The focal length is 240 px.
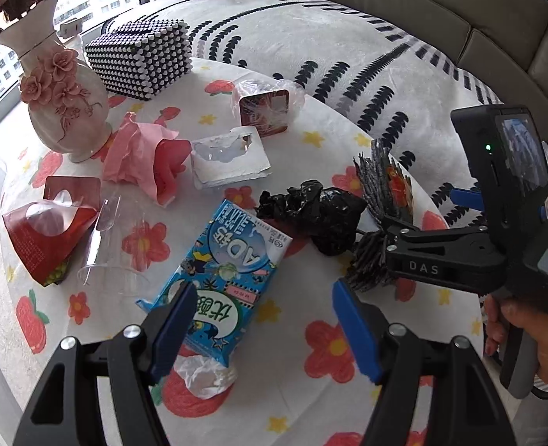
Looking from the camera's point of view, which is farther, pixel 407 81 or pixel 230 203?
pixel 407 81

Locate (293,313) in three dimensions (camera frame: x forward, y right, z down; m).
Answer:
(0.205, 0.018, 0.082)

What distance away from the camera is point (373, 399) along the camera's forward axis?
171 mm

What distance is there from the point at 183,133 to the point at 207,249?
0.190 metres

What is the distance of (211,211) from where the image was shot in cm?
24.1

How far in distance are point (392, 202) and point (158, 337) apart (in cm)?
21.4

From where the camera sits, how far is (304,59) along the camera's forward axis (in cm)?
37.5

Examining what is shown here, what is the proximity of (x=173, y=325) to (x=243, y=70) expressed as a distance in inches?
16.87

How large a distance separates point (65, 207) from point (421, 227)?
1.348 feet

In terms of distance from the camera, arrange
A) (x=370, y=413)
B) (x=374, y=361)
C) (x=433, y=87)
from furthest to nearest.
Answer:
(x=433, y=87) > (x=370, y=413) > (x=374, y=361)

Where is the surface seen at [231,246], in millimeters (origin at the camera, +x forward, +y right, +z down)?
(181, -32, 18)

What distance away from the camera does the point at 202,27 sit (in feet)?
1.431

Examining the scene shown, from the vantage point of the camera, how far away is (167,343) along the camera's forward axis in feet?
0.226

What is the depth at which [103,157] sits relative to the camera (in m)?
0.261

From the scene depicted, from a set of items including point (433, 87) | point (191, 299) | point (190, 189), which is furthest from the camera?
point (433, 87)

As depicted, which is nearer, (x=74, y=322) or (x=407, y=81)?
(x=74, y=322)

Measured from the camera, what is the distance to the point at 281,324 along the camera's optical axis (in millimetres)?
200

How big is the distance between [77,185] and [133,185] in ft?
0.241

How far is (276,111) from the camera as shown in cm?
26.7

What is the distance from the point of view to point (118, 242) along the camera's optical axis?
0.704ft

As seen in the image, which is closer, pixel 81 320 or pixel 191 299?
pixel 191 299

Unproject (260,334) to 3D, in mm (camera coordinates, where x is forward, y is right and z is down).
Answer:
(194, -11, 98)

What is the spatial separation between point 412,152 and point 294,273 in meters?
0.302
